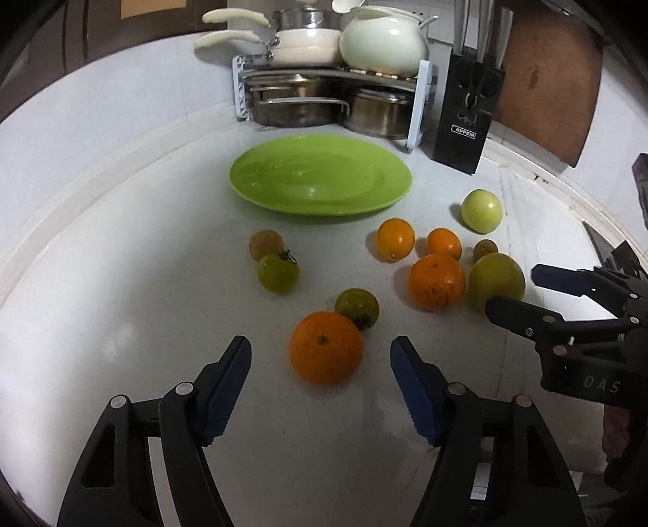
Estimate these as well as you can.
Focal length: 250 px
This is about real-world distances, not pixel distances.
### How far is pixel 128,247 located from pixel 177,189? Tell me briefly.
distance from pixel 128,247 to pixel 177,189 is roughly 112 mm

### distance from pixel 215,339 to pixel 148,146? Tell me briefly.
Straight-line distance, pixel 215,339 to pixel 148,146: 419 mm.

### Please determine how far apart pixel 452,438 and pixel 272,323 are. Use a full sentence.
A string stretched from pixel 452,438 to pixel 272,323 would measure 134 mm.

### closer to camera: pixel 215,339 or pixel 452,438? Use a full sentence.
Of the two, pixel 215,339 and pixel 452,438, the one nearest the camera is pixel 452,438.

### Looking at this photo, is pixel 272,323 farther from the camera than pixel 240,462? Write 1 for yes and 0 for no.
1

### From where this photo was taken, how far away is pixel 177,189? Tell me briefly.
In camera coordinates, pixel 177,189 has a depth of 281 mm.

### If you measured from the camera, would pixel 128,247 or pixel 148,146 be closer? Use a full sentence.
In the comparison between pixel 128,247 and pixel 148,146, the closer to the camera is pixel 128,247.

